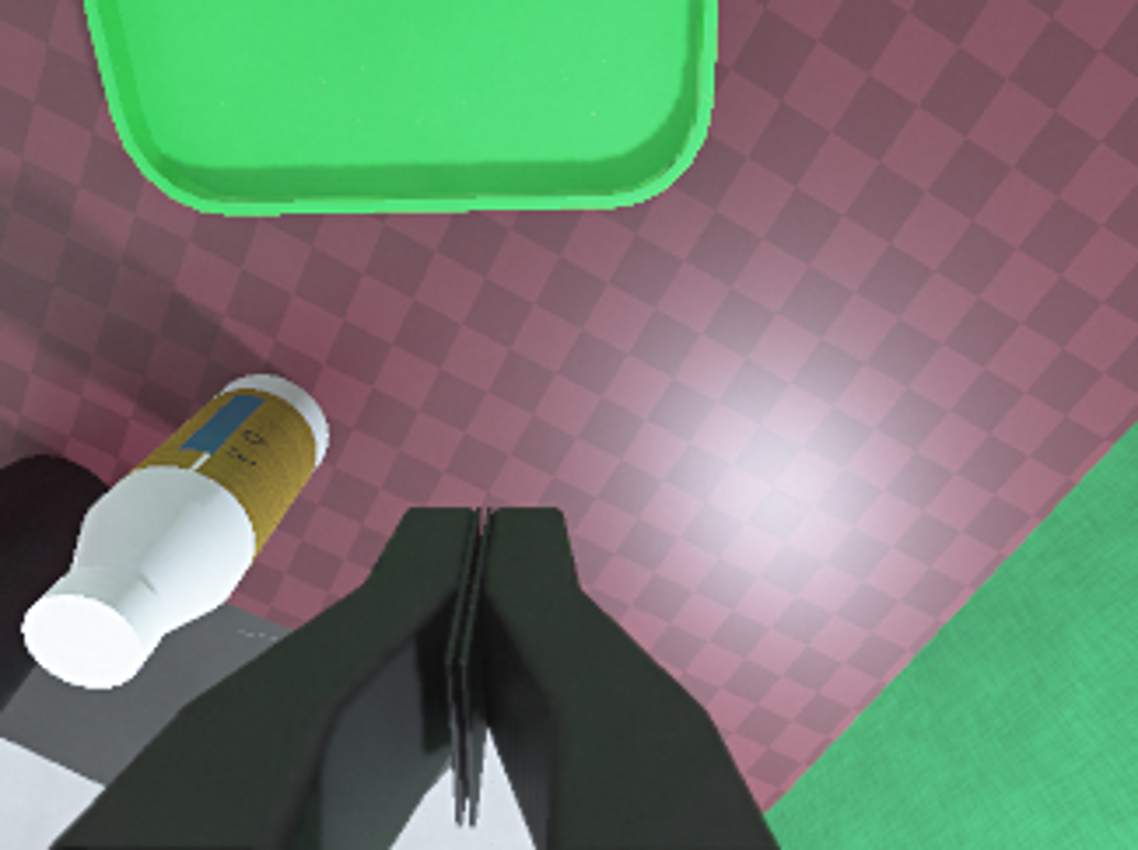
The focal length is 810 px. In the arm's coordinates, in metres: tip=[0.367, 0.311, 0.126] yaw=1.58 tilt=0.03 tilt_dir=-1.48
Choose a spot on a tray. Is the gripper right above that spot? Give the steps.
Tray: at (386, 29)
Spot straight below the gripper: (553, 254)
Gap right in the picture ≈ -0.054 m
Gap up in the picture ≈ 0.072 m
Picture right, in the arm's axes = (cos(yaw), sin(yaw)) = (cos(1.58), sin(1.58)) = (-0.009, 1.000)
Picture up, in the arm's axes = (-sin(yaw), cos(yaw)) = (-1.000, -0.009)
Move = gap right × picture right + gap up × picture up = -0.054 × (-0.009, 1.000) + 0.072 × (-1.000, -0.009) = (-0.072, -0.055) m
Goal = tip + move = (0.367, 0.311) + (-0.072, -0.055) = (0.295, 0.256) m
Length of the move = √((-0.072)² + (-0.055)²) = 0.091 m
Lined up (within 0.02 m)? 0.091 ≥ 0.02, so no
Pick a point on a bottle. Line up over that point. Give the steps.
Bottle: at (176, 529)
Spot straight below the gripper: (553, 254)
Gap right in the picture ≈ -0.103 m
Gap up in the picture ≈ -0.058 m
Picture right, in the arm's axes = (cos(yaw), sin(yaw)) = (cos(1.58), sin(1.58)) = (-0.009, 1.000)
Picture up, in the arm's axes = (-sin(yaw), cos(yaw)) = (-1.000, -0.009)
Move = gap right × picture right + gap up × picture up = -0.103 × (-0.009, 1.000) + (-0.058) × (-1.000, -0.009) = (0.059, -0.102) m
Goal = tip + move = (0.367, 0.311) + (0.059, -0.102) = (0.426, 0.209) m
Length of the move = √(0.059² + (-0.102)²) = 0.118 m
Lined up to begin with (within 0.02 m)? 0.118 ≥ 0.02, so no
